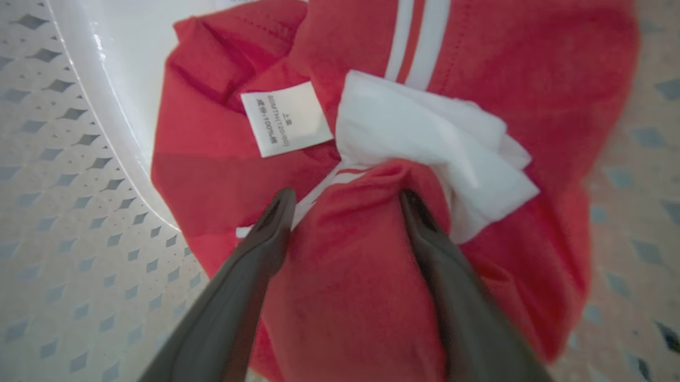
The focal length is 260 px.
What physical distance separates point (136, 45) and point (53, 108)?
0.047m

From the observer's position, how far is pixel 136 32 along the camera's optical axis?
0.381 feet

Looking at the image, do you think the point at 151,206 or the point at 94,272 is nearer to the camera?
the point at 94,272

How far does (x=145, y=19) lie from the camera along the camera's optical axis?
0.115 metres

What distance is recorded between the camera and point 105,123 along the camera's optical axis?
0.114m

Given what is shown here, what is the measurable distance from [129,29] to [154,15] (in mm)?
13

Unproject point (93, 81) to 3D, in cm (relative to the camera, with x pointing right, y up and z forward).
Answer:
(-10.6, 4.4, 10.7)

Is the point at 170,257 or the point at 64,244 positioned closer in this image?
the point at 64,244

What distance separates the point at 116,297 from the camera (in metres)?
0.108

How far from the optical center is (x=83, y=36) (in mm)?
100

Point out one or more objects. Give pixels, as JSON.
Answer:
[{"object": "clothing", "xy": [207, 158]}]

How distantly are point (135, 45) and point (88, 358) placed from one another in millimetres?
134

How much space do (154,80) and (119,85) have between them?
0.051 ft

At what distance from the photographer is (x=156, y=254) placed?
0.129 m

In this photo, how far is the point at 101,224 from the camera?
11.2cm

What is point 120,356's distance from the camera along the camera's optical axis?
9.7 centimetres

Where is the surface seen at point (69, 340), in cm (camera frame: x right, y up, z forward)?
(-10.1, -5.9, 9.0)
